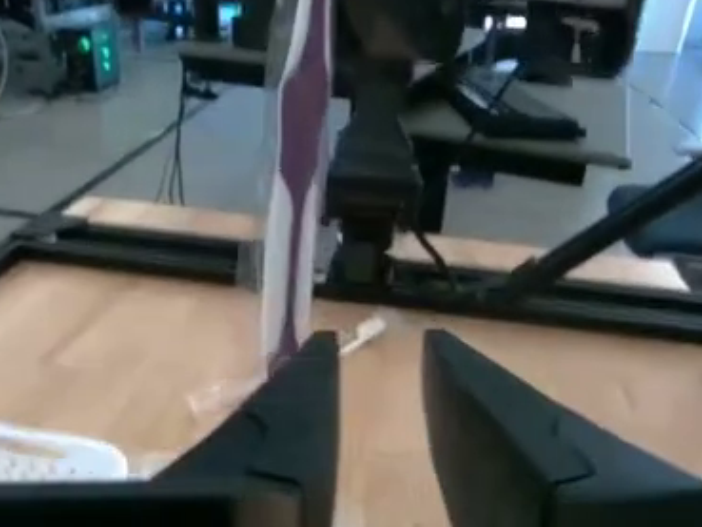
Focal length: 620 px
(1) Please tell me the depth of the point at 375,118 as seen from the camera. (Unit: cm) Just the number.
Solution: 57.3
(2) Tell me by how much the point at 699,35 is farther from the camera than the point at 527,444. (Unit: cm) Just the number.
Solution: 481.1
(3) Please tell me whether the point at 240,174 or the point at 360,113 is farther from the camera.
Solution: point at 240,174
